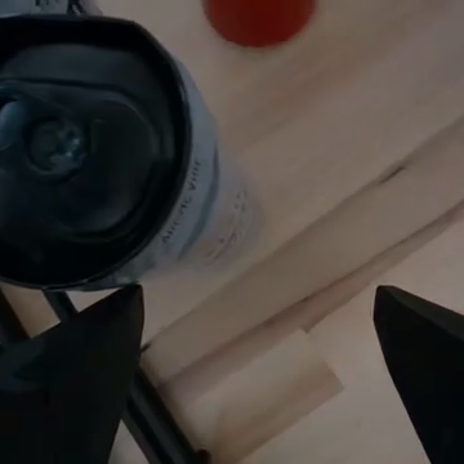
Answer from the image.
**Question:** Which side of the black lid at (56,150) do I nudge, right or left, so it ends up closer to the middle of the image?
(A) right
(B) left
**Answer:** (B) left

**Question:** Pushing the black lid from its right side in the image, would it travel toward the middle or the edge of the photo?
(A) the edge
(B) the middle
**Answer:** (A) the edge

